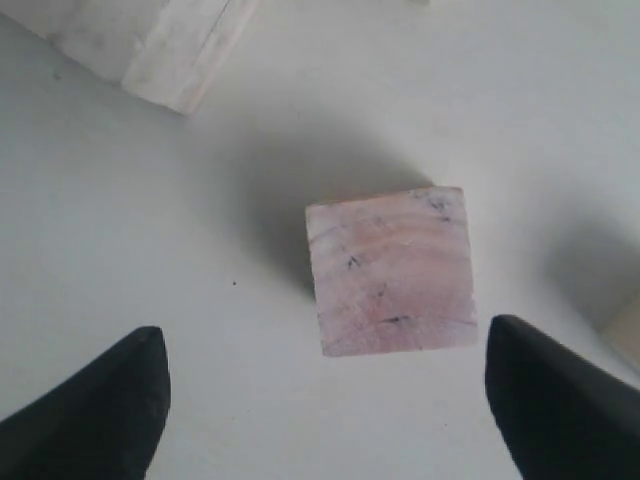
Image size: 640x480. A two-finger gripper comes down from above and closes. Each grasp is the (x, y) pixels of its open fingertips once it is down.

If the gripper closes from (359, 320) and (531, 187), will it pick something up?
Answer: No

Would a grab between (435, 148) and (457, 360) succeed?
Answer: Yes

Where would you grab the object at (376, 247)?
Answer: [[293, 272], [485, 250]]

